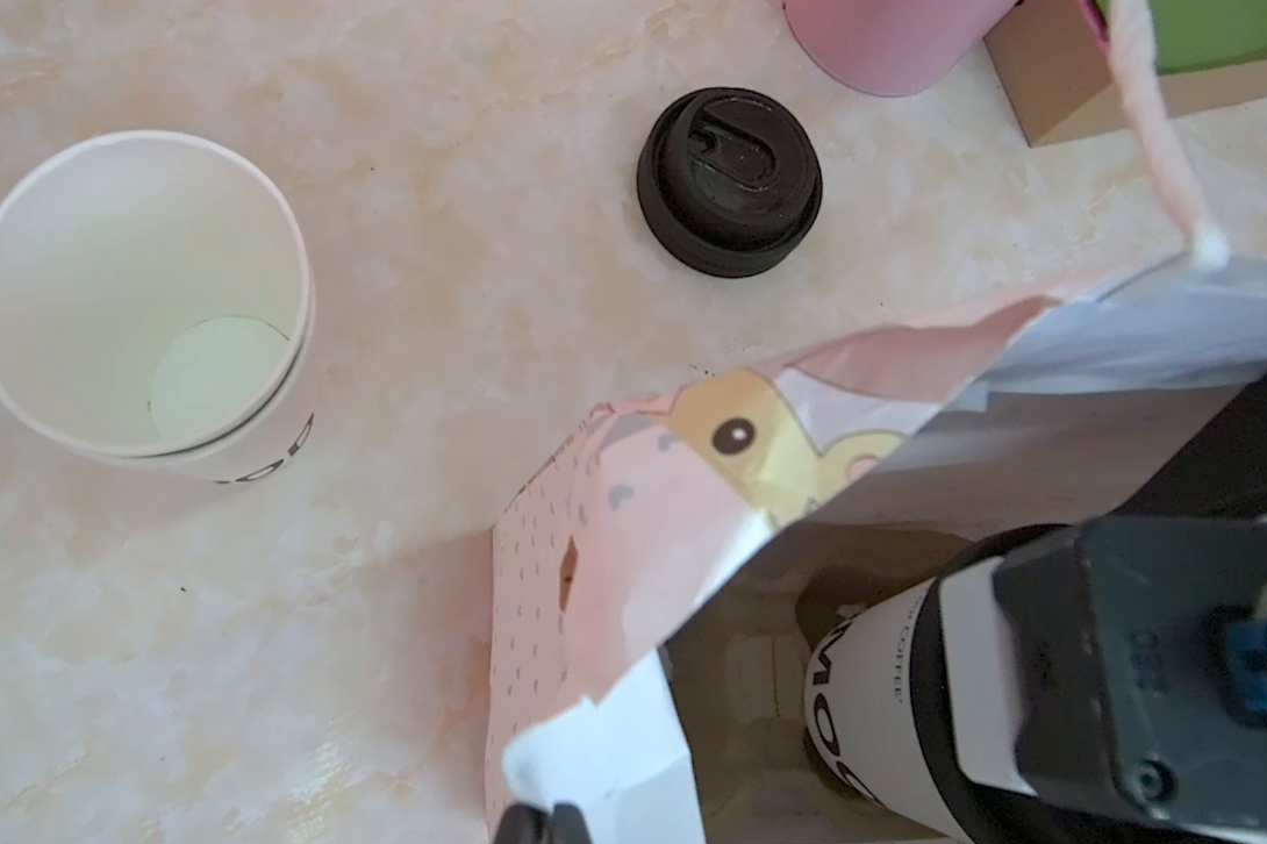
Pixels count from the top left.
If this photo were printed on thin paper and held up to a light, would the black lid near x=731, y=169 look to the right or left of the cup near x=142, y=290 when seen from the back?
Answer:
left
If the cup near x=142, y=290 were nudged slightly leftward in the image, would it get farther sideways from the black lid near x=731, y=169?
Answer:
yes
